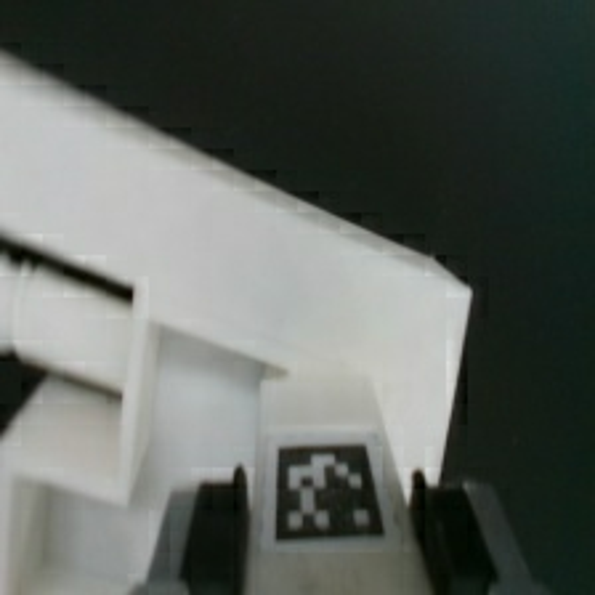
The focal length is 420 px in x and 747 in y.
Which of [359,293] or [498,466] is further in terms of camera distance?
[498,466]

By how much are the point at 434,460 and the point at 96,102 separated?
0.398 ft

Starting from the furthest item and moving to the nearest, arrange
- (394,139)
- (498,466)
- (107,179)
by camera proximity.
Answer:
1. (498,466)
2. (394,139)
3. (107,179)

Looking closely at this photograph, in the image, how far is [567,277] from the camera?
154 mm

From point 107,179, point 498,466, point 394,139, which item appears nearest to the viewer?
point 107,179

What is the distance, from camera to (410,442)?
0.431ft

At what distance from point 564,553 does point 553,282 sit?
66 mm

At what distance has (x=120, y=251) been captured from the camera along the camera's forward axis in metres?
0.117

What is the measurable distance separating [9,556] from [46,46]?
0.286 ft

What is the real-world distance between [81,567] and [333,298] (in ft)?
0.342

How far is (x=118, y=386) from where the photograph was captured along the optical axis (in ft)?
0.433

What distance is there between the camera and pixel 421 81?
13.8cm

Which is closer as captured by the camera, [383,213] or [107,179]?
[107,179]

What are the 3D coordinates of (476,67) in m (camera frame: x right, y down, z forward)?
(0.058, -0.042, 0.139)

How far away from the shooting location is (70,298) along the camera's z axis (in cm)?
12.7

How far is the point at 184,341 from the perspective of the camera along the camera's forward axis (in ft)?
0.459

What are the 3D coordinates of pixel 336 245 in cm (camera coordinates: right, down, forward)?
(1.0, -0.8, 12.1)

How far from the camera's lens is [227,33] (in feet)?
0.423

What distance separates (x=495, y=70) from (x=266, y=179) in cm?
7.8

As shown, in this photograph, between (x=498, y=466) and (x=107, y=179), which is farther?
(x=498, y=466)

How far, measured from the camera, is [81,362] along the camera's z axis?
5.08 inches

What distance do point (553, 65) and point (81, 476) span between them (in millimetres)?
167

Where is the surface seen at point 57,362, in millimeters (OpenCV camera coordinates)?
(-75, 12, 129)
